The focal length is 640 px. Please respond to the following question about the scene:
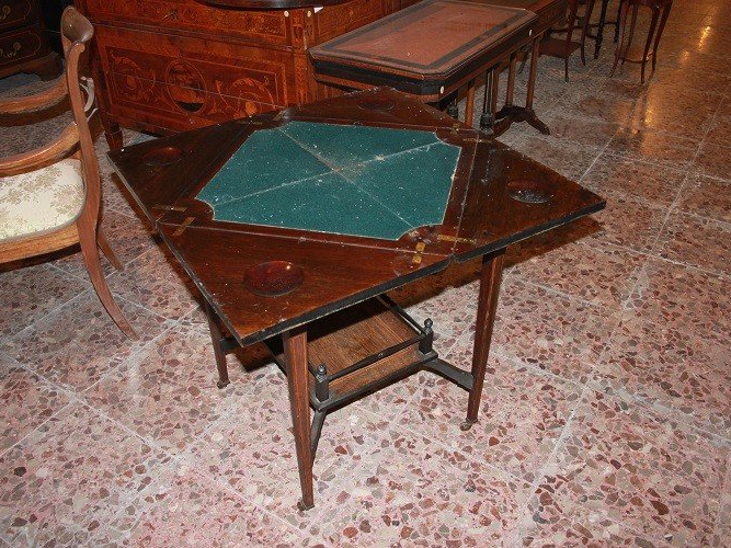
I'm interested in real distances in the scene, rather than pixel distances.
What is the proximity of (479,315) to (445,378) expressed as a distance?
16.2 inches

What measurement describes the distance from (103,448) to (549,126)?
3.25 meters

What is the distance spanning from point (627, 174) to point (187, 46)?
7.97 ft

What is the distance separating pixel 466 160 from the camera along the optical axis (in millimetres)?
1867

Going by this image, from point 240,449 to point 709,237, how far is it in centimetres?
237

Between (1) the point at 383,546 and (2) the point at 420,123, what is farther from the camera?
(2) the point at 420,123

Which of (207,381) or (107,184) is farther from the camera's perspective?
(107,184)

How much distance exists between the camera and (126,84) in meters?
3.55

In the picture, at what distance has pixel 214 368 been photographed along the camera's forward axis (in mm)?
2331

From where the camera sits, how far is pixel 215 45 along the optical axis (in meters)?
3.10

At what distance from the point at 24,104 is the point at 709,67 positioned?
16.0ft

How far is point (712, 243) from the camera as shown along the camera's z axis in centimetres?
301

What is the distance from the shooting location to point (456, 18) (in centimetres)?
324

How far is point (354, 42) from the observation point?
9.58 ft

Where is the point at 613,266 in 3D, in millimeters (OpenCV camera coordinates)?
(1092, -31, 2852)

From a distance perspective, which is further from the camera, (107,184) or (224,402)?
(107,184)

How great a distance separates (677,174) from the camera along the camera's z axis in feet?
11.7

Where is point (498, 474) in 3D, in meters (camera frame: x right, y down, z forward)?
(0.40, 0.61, 1.96)

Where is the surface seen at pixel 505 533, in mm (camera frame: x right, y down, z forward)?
(390, 722, 1797)

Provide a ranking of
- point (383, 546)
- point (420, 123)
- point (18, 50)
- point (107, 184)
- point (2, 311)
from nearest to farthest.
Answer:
1. point (383, 546)
2. point (420, 123)
3. point (2, 311)
4. point (107, 184)
5. point (18, 50)

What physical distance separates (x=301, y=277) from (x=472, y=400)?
35.0 inches

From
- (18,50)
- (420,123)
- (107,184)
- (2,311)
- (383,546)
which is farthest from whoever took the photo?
(18,50)

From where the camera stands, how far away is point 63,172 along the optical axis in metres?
2.33
